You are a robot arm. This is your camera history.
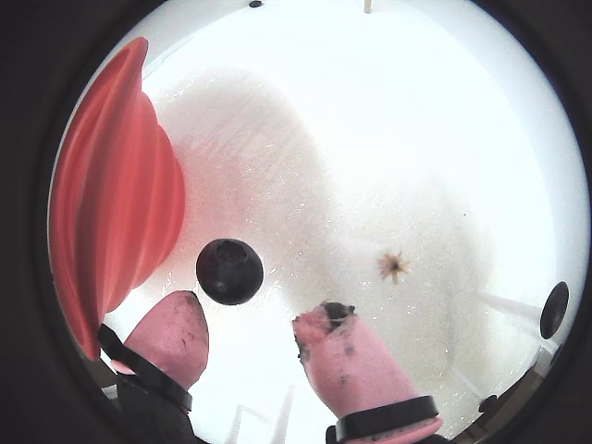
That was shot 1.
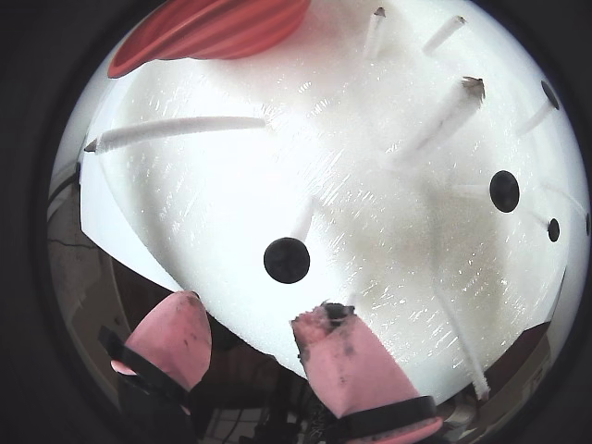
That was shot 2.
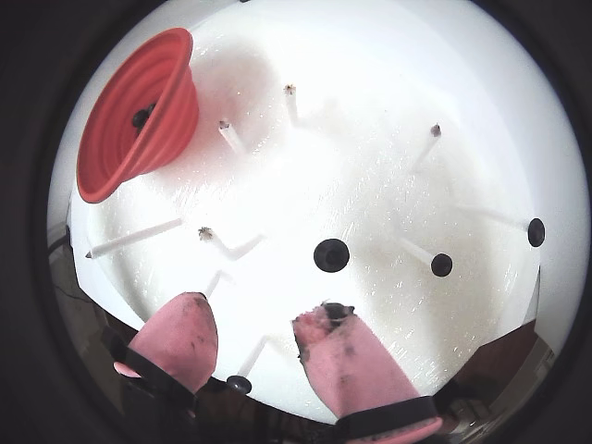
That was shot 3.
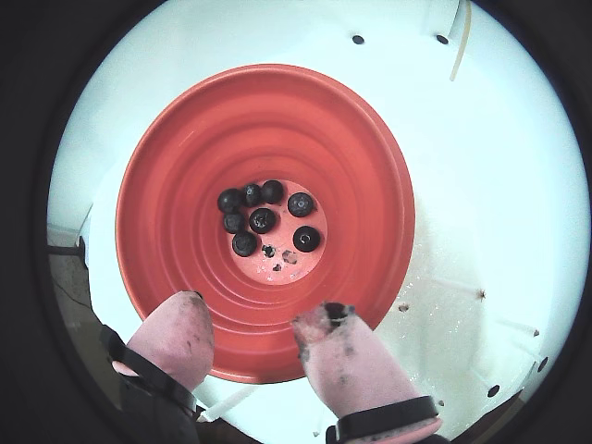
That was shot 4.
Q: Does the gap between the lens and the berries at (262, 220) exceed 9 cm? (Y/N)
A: Y
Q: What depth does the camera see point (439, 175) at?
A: 18.8 cm
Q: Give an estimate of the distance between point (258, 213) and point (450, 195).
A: 11.6 cm
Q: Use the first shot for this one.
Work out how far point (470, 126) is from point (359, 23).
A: 7.0 cm
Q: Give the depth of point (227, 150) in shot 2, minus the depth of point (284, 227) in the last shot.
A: -6.7 cm
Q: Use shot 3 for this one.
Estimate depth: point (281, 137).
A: 16.0 cm
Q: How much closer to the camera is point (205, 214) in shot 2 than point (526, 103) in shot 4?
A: 3.6 cm
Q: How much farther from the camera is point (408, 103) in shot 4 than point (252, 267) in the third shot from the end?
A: 5.2 cm
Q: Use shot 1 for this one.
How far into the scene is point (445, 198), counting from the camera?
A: 15.1 cm
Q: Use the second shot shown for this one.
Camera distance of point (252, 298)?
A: 14.0 cm
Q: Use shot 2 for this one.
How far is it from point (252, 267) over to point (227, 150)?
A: 5.4 cm
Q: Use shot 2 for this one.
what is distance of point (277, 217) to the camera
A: 14.4 cm
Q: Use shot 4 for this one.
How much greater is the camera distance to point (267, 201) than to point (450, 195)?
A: 2.8 cm
